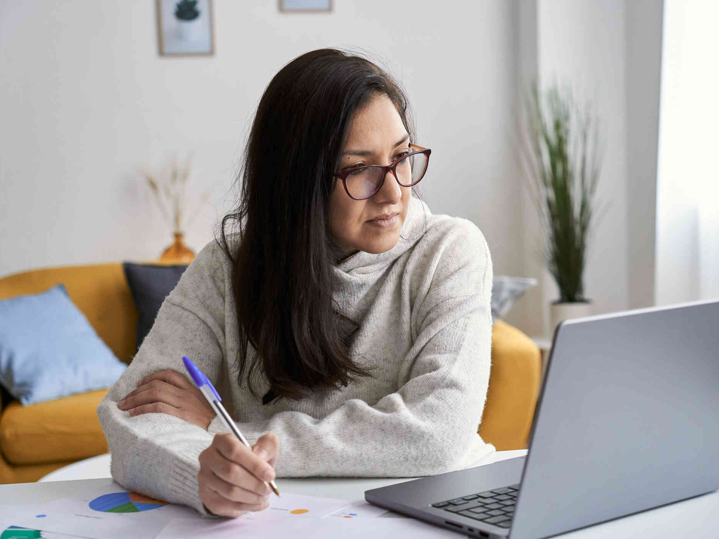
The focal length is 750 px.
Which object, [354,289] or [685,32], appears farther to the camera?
[685,32]

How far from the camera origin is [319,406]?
1.12 m

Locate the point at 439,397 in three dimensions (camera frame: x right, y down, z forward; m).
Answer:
(0.10, 0.16, 0.95)

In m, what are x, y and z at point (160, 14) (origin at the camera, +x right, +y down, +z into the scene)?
(-0.94, -1.21, 3.58)

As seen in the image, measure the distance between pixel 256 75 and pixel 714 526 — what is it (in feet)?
10.9

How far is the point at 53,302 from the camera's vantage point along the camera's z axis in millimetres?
2926

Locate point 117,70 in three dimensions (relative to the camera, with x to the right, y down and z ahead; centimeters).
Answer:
(-114, -94, 357)

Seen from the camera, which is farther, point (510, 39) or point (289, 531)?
point (510, 39)

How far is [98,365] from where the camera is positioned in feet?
9.04

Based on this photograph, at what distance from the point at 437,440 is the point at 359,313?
1.12ft

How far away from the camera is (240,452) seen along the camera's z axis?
2.36 feet

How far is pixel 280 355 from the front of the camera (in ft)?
3.67

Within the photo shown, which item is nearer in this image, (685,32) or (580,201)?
(685,32)

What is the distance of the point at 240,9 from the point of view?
364 cm

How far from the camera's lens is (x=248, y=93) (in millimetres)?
3689

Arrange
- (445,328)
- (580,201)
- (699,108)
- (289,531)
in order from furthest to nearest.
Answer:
(580,201) > (699,108) > (445,328) > (289,531)

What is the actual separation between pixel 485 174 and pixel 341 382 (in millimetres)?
2942

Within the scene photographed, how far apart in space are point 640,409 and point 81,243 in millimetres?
3327

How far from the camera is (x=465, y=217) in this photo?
3.93 metres

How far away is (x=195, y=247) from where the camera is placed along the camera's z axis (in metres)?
3.68

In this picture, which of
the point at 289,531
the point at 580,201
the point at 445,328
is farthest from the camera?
the point at 580,201

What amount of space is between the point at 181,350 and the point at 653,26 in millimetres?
2958

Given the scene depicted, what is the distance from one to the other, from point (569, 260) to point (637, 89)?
0.90 m
